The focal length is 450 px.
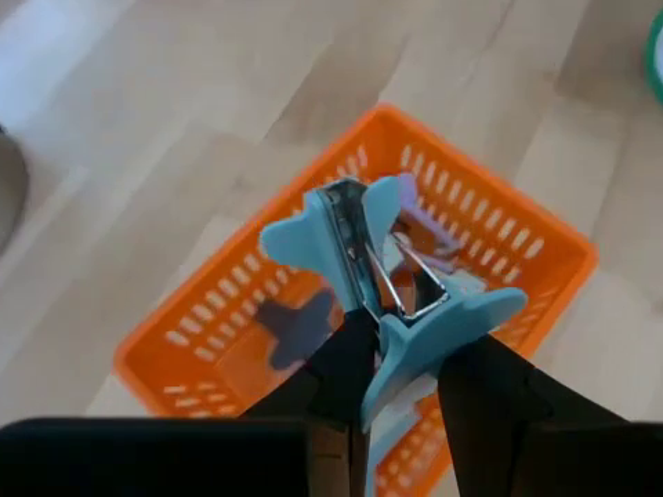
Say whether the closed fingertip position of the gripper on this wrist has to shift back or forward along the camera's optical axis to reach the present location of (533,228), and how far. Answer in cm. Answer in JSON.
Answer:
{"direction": "forward", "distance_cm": 6.9}

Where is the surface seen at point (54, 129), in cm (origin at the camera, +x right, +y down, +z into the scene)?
(-16.7, -7.2, 28.0)

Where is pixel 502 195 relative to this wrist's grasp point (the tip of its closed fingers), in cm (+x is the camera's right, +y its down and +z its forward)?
(5.3, -4.2, 7.2)

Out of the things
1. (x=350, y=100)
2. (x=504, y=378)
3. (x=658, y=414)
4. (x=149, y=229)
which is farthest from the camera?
(x=350, y=100)

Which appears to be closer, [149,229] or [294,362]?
[294,362]

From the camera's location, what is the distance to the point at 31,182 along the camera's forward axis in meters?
0.266

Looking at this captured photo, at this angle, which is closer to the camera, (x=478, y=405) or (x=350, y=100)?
(x=478, y=405)

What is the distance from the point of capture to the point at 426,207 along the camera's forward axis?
0.218 metres

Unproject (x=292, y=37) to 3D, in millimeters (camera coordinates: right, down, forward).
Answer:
(-25, -137, 294)

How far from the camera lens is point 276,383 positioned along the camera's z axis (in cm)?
20.9

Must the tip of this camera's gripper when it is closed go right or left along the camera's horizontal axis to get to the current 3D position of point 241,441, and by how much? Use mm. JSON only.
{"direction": "left", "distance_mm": 24}

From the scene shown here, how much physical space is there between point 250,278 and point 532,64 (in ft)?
0.718

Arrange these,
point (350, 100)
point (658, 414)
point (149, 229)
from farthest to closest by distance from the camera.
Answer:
point (350, 100) > point (149, 229) > point (658, 414)

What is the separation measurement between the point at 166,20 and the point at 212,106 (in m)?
0.085

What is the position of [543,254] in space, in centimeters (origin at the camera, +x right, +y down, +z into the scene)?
(8.9, 0.3, 18.2)

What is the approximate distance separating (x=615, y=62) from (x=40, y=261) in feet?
1.162

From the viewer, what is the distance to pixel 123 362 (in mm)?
163

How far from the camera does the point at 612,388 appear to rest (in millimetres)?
197

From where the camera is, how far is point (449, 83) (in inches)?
10.65

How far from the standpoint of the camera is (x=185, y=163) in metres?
0.262

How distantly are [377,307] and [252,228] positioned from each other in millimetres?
92

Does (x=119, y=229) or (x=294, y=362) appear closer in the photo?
(x=294, y=362)

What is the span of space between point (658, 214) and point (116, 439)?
10.75 inches

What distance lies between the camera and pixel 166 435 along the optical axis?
0.036 m

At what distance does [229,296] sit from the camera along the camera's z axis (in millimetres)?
192

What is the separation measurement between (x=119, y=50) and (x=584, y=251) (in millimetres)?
302

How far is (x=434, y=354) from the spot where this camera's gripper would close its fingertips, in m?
0.026
